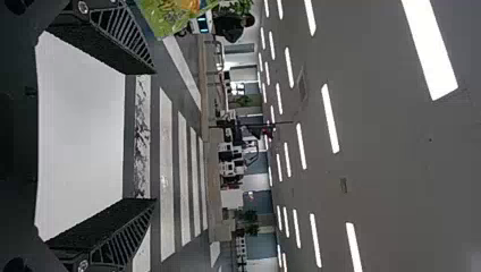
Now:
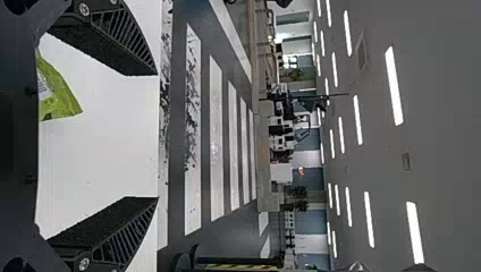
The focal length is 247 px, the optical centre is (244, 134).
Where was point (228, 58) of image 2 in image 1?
[178, 89]
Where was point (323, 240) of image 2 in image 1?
[274, 264]
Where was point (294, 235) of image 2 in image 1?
[246, 261]
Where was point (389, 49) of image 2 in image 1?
[324, 86]
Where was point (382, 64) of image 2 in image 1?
[320, 98]
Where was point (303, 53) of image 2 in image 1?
[250, 81]
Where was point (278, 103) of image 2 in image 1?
[227, 129]
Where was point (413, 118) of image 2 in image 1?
[348, 147]
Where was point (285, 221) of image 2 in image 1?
[236, 248]
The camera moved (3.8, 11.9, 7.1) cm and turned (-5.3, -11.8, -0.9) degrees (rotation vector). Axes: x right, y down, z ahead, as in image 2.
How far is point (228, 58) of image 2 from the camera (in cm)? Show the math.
In image 1: (178, 89)
Lens distortion: small
Corrected for the turn = (178, 89) rotated by (5.3, 11.8, 0.9) degrees = (230, 66)
Shift in y = 66 - 58 = 8 px, too small to triangulate
Depth: about 443.0 cm
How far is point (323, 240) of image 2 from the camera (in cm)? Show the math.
In image 1: (274, 264)
Lens distortion: small
Corrected for the turn = (274, 264) rotated by (5.3, 11.8, 0.9) degrees = (323, 242)
Shift in y = 242 - 240 = 2 px, too small to triangulate
Depth: about 1283.6 cm
